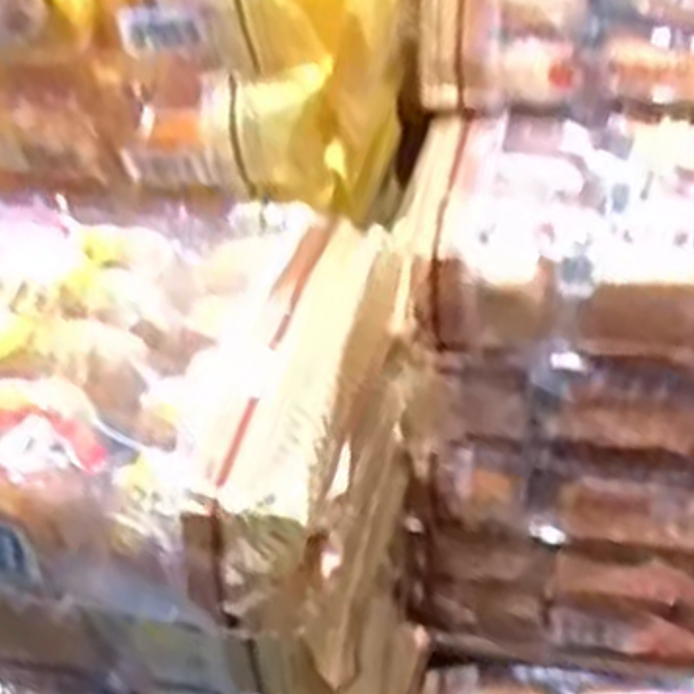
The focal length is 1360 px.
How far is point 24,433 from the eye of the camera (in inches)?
20.71

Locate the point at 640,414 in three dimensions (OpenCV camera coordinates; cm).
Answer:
(14.9, 3.5, 69.1)

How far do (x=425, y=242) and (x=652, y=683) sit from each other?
341 mm

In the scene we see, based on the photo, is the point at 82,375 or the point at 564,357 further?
the point at 564,357

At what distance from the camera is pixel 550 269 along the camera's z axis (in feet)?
2.156

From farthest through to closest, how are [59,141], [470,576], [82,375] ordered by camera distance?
1. [470,576]
2. [59,141]
3. [82,375]

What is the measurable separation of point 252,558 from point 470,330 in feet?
0.719

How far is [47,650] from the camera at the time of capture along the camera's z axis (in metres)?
0.596

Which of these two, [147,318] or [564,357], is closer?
[147,318]

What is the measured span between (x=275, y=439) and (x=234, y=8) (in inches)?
7.83

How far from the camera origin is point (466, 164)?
2.295ft

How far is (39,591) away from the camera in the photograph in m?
0.560

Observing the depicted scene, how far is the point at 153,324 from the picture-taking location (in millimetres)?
594

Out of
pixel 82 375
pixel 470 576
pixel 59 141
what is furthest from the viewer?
pixel 470 576

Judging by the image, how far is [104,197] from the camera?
677 mm

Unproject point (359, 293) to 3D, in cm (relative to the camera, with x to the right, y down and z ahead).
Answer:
(0.5, -2.2, 57.9)

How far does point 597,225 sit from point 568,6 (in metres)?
0.120

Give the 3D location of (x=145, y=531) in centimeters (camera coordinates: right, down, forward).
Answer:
(-7.7, 7.0, 51.3)

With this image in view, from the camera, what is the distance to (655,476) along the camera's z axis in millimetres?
723

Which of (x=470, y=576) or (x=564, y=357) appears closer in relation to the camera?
(x=564, y=357)

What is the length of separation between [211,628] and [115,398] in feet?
0.343

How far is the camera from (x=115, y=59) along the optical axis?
64.7 centimetres

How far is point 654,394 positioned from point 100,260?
0.921ft
